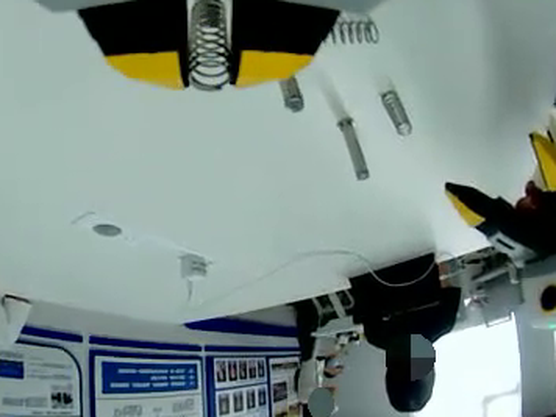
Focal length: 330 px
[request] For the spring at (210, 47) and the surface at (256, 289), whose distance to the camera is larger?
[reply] The surface at (256, 289).
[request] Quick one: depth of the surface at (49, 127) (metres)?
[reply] 0.23 m.
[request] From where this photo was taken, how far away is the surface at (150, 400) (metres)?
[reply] 2.11 m.
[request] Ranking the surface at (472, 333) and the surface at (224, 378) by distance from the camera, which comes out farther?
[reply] The surface at (472, 333).
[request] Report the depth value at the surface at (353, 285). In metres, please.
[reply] 0.81 m.
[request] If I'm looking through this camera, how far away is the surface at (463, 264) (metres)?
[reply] 3.85 m.
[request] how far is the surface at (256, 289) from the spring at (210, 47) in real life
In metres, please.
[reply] 0.74 m.
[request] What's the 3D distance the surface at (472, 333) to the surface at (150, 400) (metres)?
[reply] 4.08 m.
